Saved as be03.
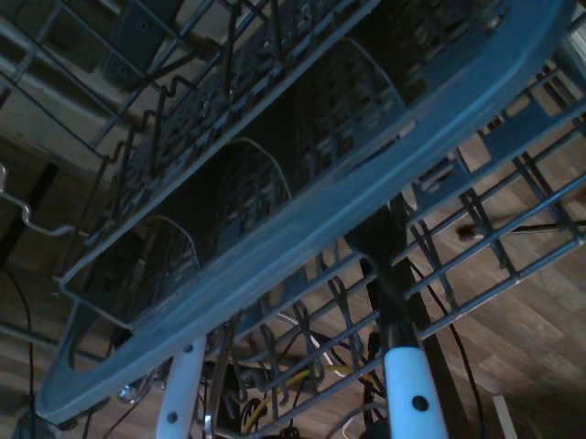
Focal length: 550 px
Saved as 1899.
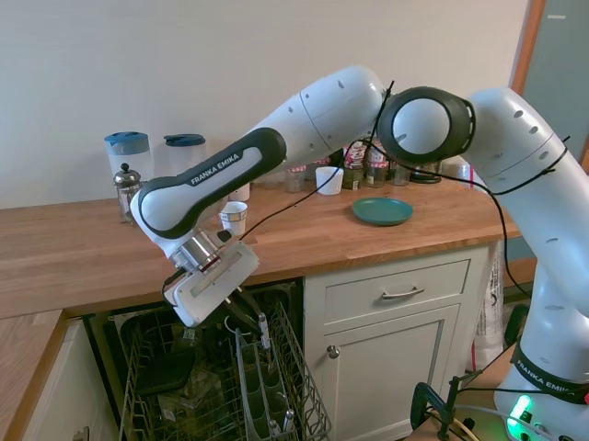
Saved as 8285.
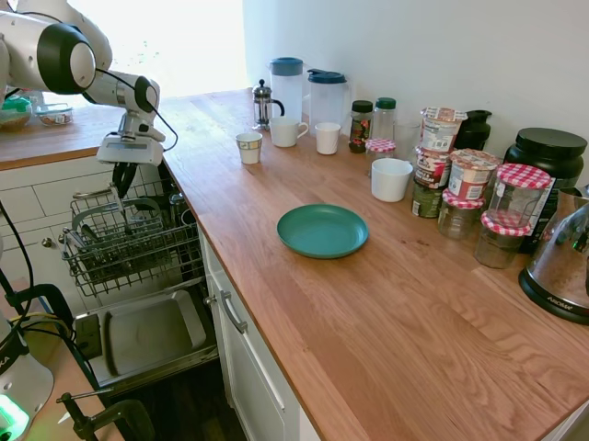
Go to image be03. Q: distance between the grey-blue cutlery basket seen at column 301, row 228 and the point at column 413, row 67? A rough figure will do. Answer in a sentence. The vector from the grey-blue cutlery basket seen at column 301, row 228 to the point at column 413, row 67 has a length of 4 inches.
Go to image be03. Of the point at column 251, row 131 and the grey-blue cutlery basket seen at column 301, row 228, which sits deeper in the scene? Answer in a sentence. Seen from the camera, of the point at column 251, row 131 and the grey-blue cutlery basket seen at column 301, row 228 the further one is the point at column 251, row 131.
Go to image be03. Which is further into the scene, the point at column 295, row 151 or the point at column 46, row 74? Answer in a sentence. Checking the point at column 295, row 151 against the point at column 46, row 74, the farther from the camera turns out to be the point at column 46, row 74.
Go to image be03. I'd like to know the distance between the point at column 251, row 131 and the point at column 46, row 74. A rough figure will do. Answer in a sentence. Taking depth into account, the point at column 251, row 131 and the point at column 46, row 74 are 22 inches apart.
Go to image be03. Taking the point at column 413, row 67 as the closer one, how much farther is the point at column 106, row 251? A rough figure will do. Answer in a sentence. The offset in depth of the point at column 106, row 251 relative to the point at column 413, row 67 is 3 inches.
